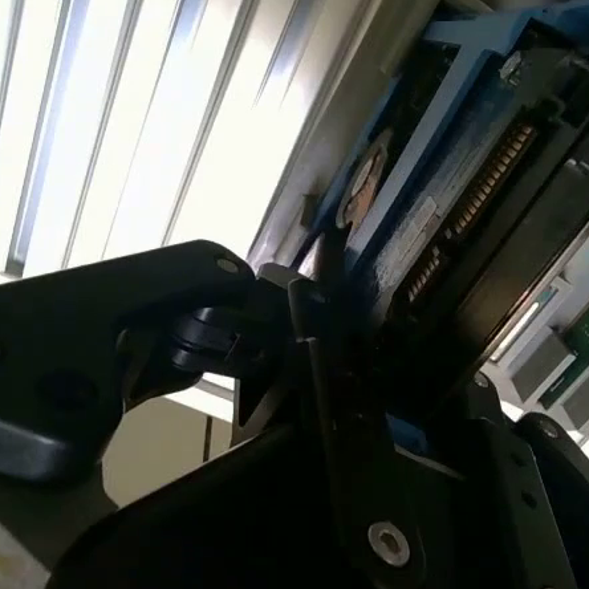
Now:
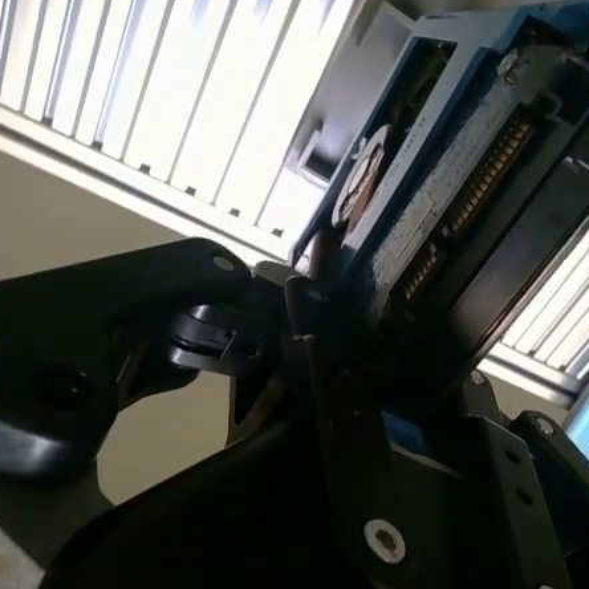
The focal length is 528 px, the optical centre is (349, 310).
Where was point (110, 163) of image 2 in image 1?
out of view
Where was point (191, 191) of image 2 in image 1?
hidden
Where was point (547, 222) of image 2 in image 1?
on the gripper
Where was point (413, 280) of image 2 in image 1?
moved
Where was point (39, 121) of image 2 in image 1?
out of view
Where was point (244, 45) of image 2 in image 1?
[163, 66]
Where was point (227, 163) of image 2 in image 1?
hidden
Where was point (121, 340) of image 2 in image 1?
on the gripper
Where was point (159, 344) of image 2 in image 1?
on the gripper
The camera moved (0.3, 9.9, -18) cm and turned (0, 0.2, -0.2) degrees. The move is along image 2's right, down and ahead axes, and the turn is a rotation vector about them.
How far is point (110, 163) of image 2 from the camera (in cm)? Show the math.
Match in image 1: out of view, so can't triangulate
Depth ≈ 43.6 cm
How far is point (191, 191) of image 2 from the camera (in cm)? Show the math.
Match in image 1: hidden, so can't triangulate
Depth ≈ 44.9 cm
